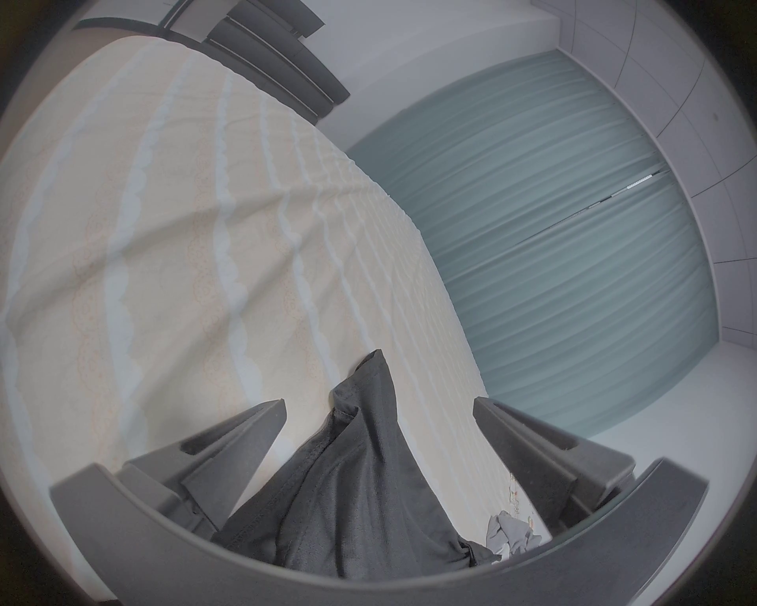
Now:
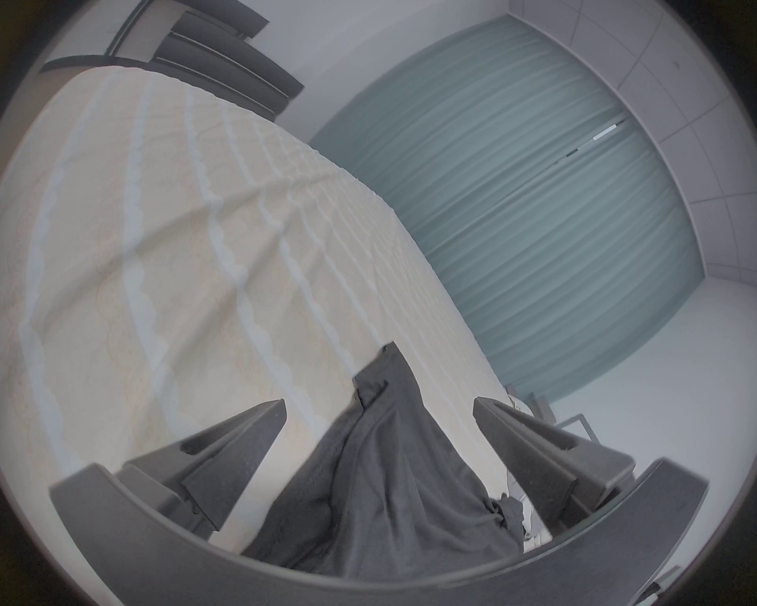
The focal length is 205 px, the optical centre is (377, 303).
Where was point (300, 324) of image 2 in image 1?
[299, 360]
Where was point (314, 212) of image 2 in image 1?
[339, 227]
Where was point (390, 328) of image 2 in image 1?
[398, 366]
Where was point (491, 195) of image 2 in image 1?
[519, 232]
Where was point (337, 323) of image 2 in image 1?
[341, 360]
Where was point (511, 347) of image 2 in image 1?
[515, 390]
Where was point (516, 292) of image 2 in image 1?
[529, 334]
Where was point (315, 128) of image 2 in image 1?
[354, 139]
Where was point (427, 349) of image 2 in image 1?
[432, 391]
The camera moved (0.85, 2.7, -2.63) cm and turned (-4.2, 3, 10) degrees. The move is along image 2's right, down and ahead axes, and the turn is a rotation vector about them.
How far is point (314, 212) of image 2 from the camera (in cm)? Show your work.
Same point in image 1: (339, 227)
Lens distortion: too large to triangulate
Depth by eye ≈ 32.8 cm
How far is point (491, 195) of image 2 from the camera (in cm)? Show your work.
Same point in image 1: (519, 232)
Lens distortion: too large to triangulate
Depth by eye ≈ 128.2 cm
